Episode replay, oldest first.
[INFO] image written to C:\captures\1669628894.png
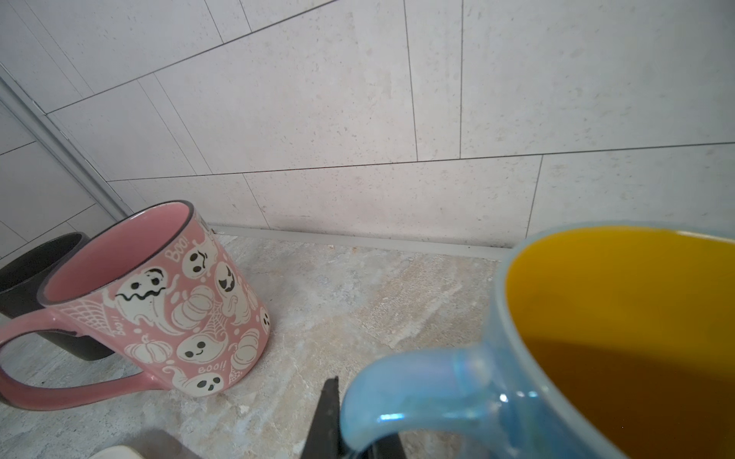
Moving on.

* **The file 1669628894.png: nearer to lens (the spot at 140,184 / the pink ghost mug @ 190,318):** the pink ghost mug @ 190,318
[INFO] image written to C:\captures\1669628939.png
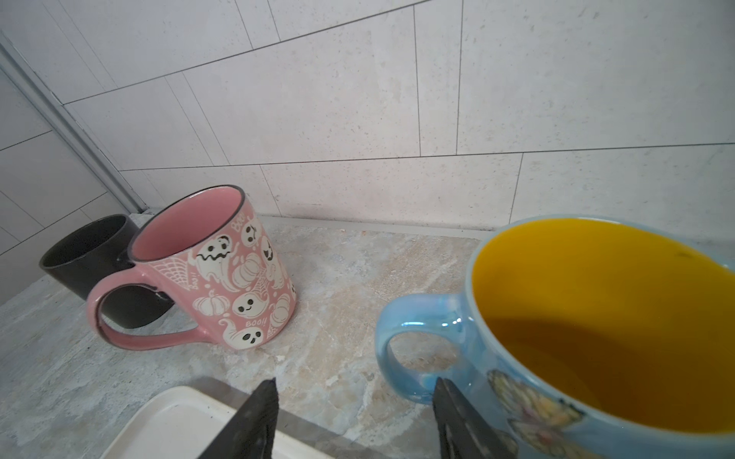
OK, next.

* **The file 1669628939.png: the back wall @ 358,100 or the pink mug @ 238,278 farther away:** the back wall
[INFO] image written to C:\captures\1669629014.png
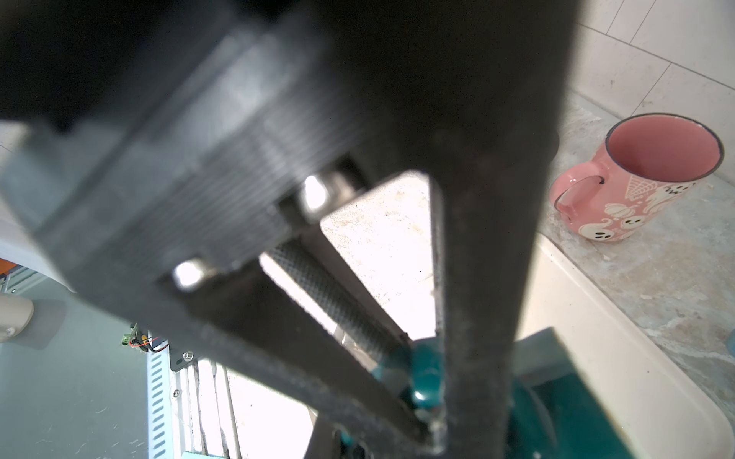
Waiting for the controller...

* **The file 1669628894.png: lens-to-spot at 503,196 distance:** 23.1cm
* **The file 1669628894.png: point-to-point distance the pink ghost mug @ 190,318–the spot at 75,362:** 23.8cm
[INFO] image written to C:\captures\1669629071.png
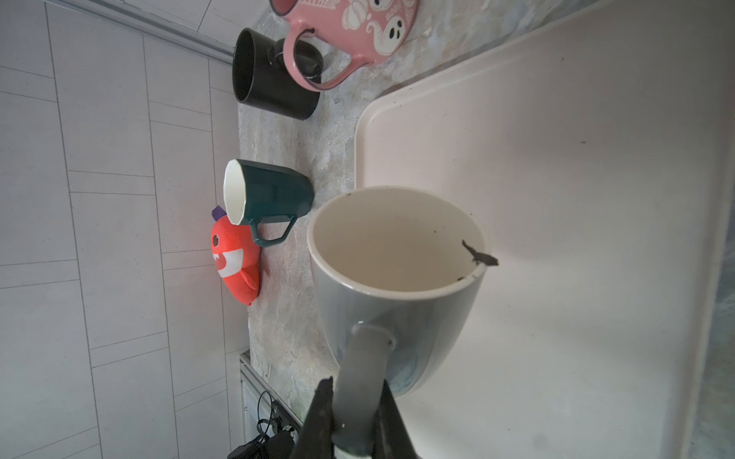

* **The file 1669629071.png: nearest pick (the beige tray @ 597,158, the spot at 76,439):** the beige tray @ 597,158
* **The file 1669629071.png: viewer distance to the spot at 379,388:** 7.2cm
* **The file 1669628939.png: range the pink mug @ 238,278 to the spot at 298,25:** 22.2cm
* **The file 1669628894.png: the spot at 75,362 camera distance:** 27.4cm
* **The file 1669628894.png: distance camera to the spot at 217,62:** 24.7cm
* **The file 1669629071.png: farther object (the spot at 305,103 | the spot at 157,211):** the spot at 157,211
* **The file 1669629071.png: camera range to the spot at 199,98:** 62.0cm
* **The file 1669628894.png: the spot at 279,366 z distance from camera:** 21.4cm
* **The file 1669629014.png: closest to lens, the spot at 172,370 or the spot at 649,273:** the spot at 649,273
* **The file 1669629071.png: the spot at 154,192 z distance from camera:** 58.2cm
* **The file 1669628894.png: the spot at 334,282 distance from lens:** 26.9cm
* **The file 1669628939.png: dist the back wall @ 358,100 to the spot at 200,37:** 18.9cm
